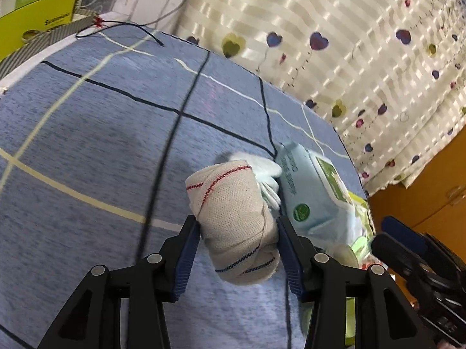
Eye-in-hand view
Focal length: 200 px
Operator: How wide is the beige cloth at (239, 230), so I know how far to open the claw (centimetres)?
Robot: 4.2
